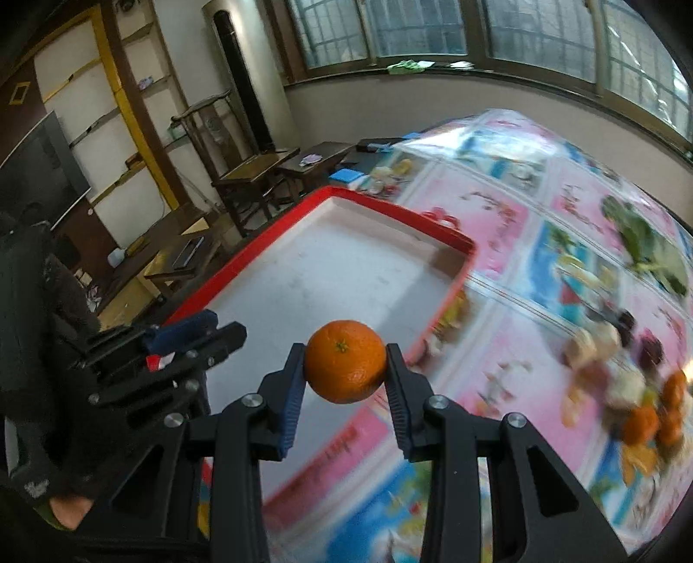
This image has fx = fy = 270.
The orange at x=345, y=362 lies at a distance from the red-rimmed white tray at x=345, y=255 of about 19 cm.
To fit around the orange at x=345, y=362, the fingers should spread 3 cm.
